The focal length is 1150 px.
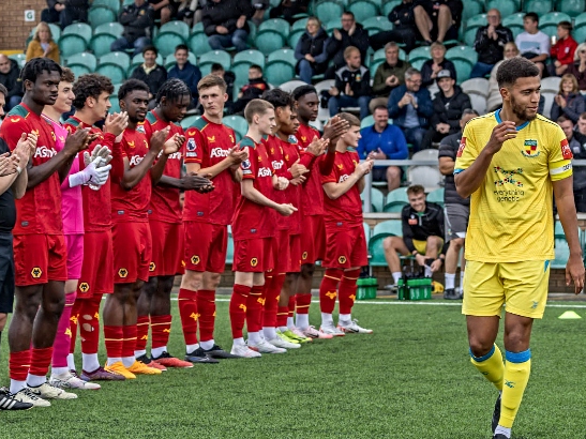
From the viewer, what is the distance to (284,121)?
1058 cm

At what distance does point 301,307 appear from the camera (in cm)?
1163

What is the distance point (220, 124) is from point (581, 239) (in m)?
7.56

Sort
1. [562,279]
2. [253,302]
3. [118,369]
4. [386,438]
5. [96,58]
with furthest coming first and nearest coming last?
[96,58]
[562,279]
[253,302]
[118,369]
[386,438]

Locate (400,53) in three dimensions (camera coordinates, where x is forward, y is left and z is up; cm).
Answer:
(1990, -186, 289)

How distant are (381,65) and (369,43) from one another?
141 cm

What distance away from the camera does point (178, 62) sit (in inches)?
789

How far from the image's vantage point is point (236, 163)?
9.51m

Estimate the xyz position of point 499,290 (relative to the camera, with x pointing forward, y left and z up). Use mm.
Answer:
(6208, -1119, -386)

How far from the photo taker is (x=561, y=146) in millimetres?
6166

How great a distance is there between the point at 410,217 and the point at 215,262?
23.1ft

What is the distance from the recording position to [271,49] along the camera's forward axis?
21583 mm

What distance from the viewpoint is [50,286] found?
7547mm

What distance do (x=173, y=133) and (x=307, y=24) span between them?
1111 cm

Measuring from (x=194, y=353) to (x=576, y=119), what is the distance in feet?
30.3

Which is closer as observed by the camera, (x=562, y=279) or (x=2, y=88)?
(x=2, y=88)

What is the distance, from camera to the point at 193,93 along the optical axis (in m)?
20.3

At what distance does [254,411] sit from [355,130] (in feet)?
16.6

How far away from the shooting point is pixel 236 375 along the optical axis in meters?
8.79

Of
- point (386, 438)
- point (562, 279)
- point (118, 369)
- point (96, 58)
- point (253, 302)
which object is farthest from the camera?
point (96, 58)

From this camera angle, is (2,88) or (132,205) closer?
(2,88)

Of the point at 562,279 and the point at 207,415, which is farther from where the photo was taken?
the point at 562,279

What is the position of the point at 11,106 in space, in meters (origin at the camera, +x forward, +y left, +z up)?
(21.27, 5.20, 2.09)
